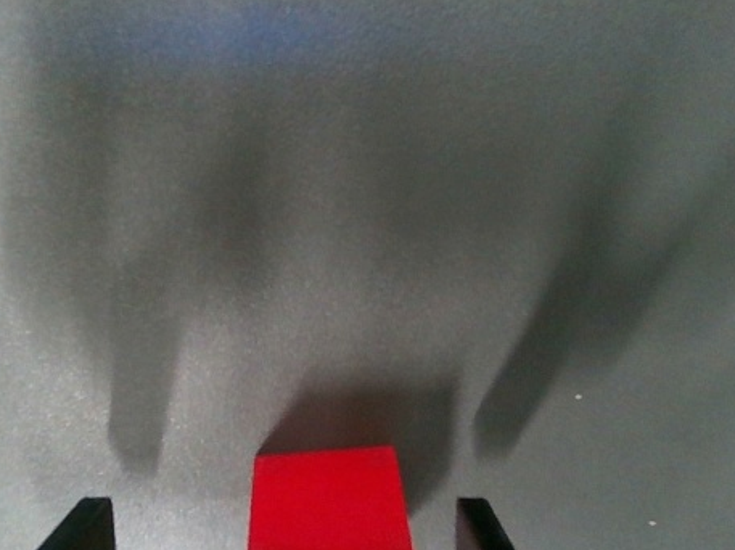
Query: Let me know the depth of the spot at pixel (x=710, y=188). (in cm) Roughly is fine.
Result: The camera is 13 centimetres from the spot at pixel (x=710, y=188).
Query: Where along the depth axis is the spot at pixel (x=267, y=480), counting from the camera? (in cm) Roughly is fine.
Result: I'd say 14 centimetres.
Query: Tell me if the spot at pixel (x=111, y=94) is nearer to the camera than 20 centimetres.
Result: yes
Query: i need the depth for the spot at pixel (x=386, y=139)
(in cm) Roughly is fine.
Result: Estimated at 12 centimetres.
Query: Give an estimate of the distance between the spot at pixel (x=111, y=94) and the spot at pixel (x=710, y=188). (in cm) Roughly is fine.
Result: 11 centimetres
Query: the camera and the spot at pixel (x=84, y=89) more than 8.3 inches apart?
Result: no
